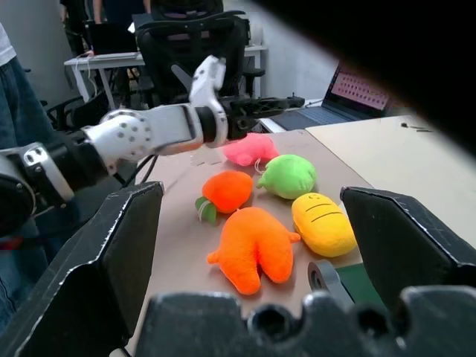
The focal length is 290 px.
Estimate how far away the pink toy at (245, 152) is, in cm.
56.1
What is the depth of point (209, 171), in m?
0.543
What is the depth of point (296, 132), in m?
0.710
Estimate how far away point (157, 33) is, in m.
1.111
